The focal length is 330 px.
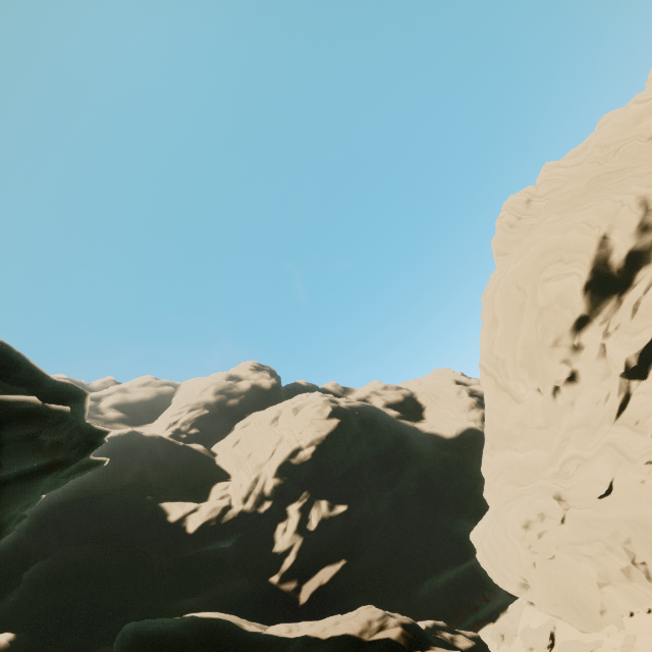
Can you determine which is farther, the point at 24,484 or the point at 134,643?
the point at 134,643

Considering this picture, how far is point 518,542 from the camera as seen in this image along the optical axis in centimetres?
2178

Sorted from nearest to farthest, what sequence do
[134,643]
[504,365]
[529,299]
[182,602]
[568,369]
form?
[134,643] → [568,369] → [529,299] → [504,365] → [182,602]

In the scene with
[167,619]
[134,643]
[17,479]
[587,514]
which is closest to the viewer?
[17,479]

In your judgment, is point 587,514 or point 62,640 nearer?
point 587,514

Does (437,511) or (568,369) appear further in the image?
(437,511)

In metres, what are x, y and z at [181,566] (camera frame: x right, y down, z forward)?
(-17.34, 28.99, 39.22)

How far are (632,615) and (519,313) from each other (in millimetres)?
18576

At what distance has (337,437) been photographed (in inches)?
2116

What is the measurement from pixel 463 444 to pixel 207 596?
55.1m

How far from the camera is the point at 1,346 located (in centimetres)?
1032

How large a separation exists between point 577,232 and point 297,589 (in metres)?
45.4

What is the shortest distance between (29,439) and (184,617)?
11.3m

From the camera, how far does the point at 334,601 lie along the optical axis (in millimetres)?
38438

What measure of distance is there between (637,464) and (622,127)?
105 ft

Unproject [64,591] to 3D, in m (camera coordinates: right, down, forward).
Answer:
(-25.70, 26.10, 32.06)

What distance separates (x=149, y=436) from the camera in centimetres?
5566

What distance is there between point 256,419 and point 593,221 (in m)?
56.3

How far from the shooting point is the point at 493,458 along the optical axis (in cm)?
2814

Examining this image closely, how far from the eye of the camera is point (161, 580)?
3762 centimetres

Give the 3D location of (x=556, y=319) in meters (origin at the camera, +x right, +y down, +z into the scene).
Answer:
(15.98, -0.46, 22.58)

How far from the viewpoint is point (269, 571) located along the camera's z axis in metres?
40.1

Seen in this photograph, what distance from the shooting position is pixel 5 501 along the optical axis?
8750mm
